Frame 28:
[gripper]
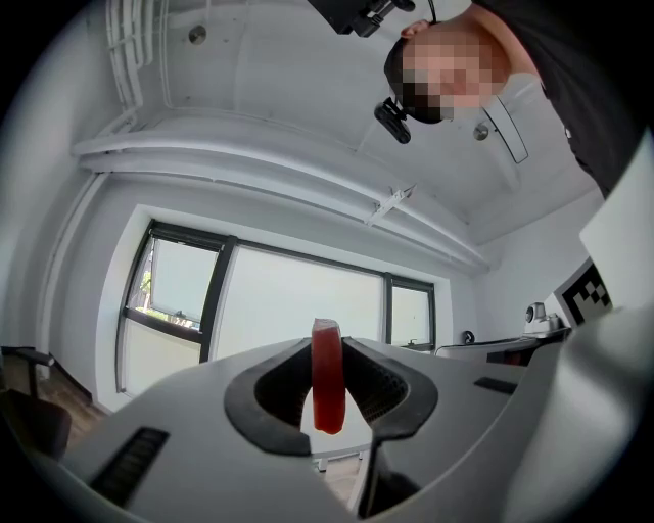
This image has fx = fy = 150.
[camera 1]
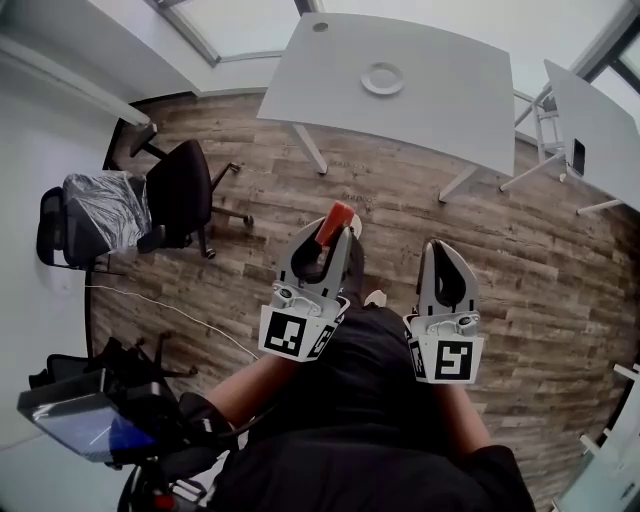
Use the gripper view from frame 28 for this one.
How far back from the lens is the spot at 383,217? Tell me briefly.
Looking through the camera, the spot at 383,217 is about 113.3 centimetres away.
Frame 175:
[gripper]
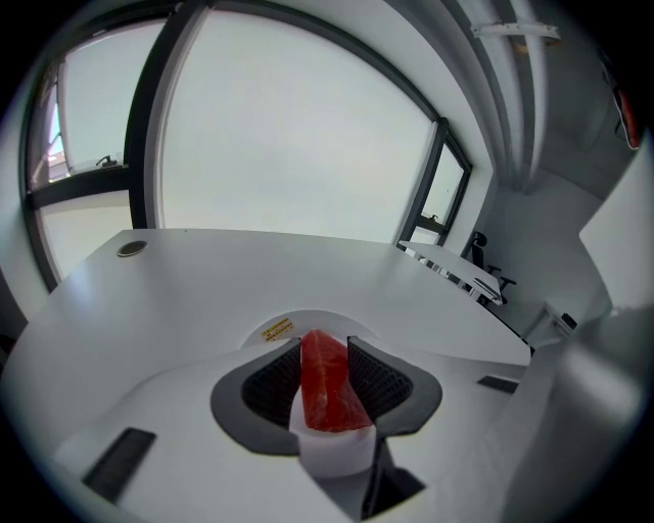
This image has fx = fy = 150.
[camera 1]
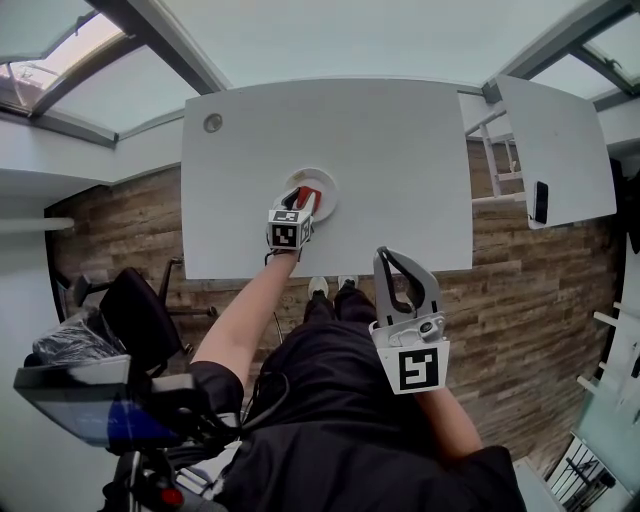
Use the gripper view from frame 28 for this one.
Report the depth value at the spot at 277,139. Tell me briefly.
The camera sees the spot at 277,139 at a depth of 128.1 centimetres.
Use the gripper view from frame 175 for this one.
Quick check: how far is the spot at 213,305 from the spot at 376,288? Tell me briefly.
The 3D distance between the spot at 213,305 and the spot at 376,288 comes to 28.7 centimetres.
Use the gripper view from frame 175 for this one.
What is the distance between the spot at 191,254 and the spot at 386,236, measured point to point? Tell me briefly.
Going straight from the spot at 191,254 to the spot at 386,236 covers 126.1 centimetres.
